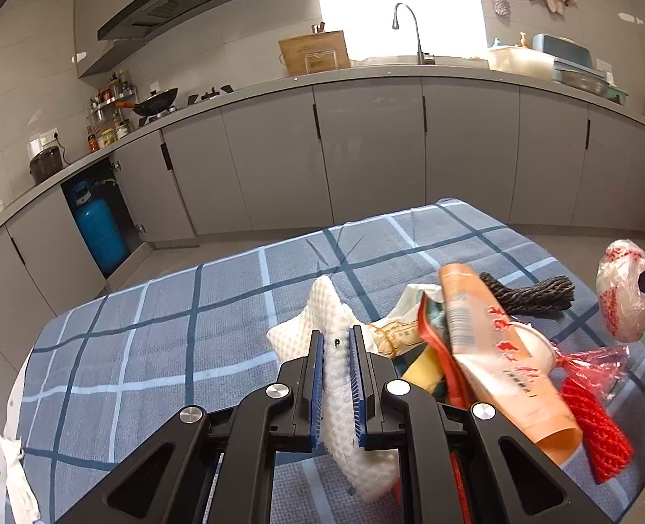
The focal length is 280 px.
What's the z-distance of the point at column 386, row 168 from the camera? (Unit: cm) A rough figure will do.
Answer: About 111 cm.
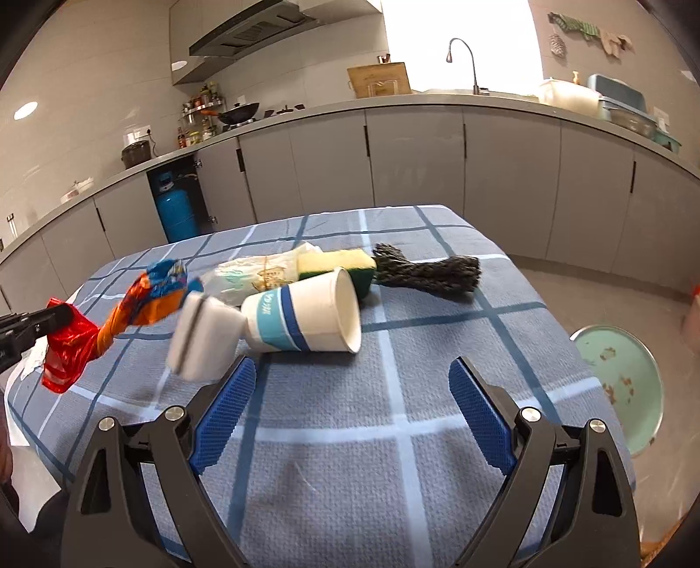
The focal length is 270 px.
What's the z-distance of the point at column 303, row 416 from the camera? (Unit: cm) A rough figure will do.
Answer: About 17 cm.
